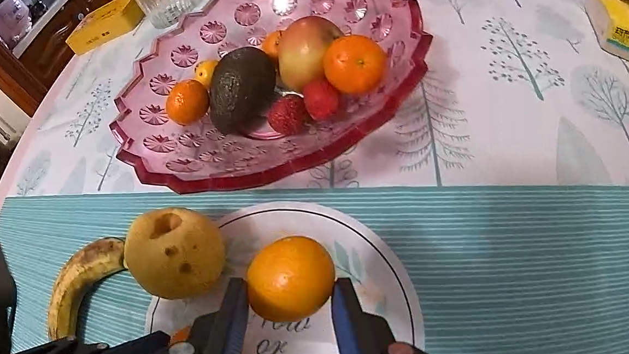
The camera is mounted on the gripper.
- width (the avocado): 68mm.
- 3D dist the banana at x=101, y=259 to the apple at x=304, y=41: 246mm.
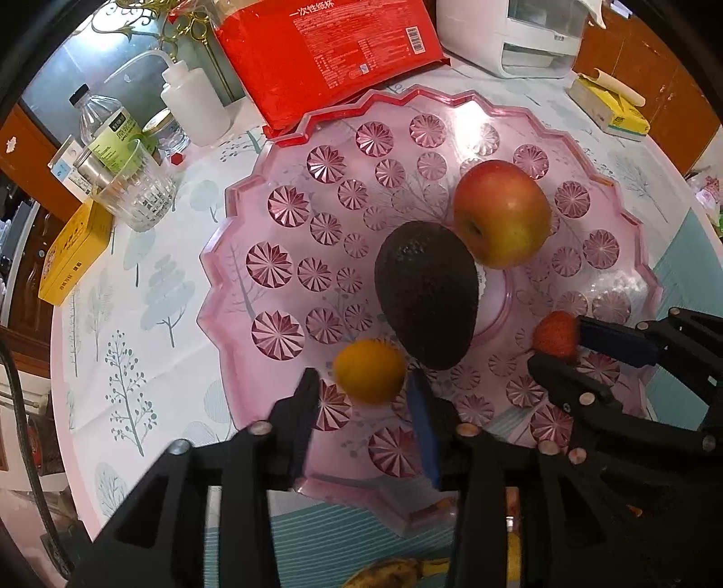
- width (the dark oval avocado): 54mm.
- 3D dist the red-yellow apple at x=503, y=213 to the dark oval avocado at x=425, y=272: 59mm.
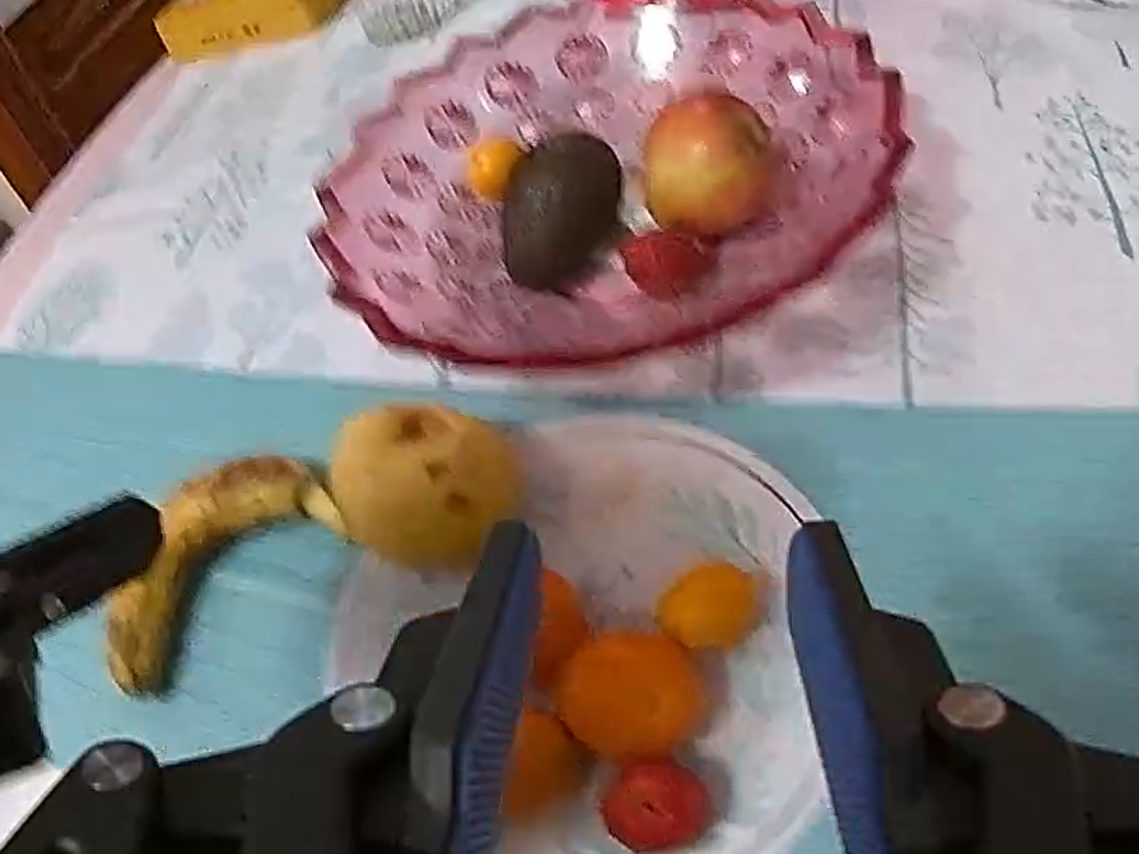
- width (the dark avocado): 55mm.
- 3D dist the dark avocado at x=561, y=200 to the small red apple at x=710, y=163: 70mm.
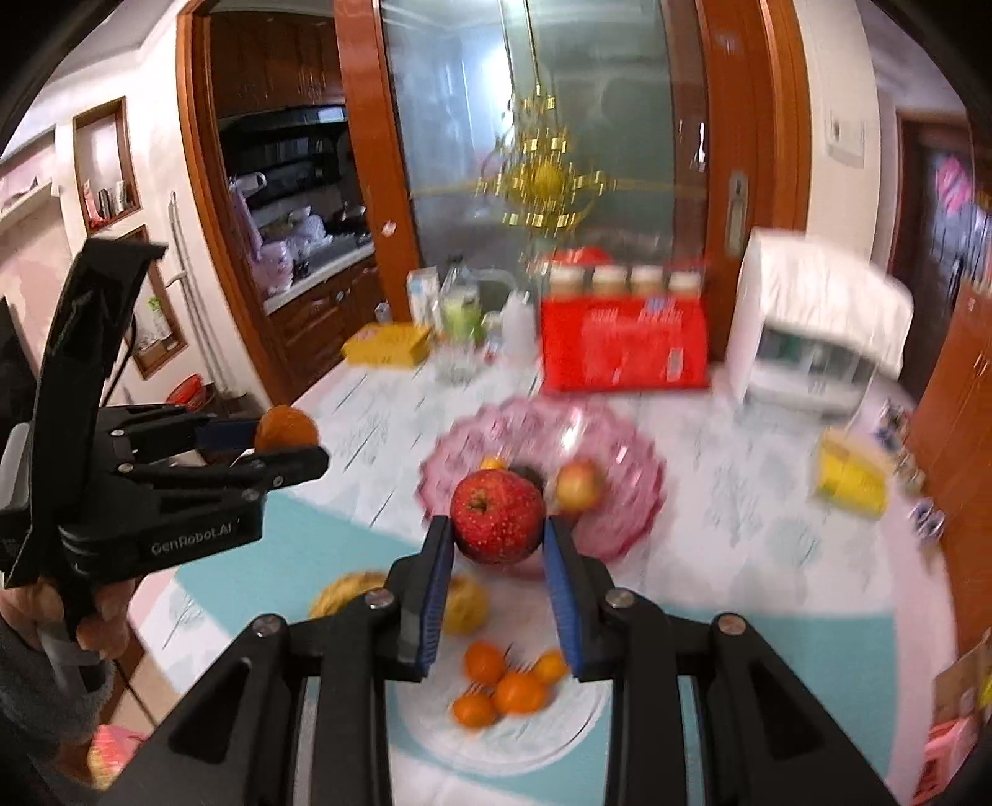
- 3D dist the pink scalloped plastic fruit tray at x=539, y=432 to the yellow fruit at x=549, y=670: 312mm.
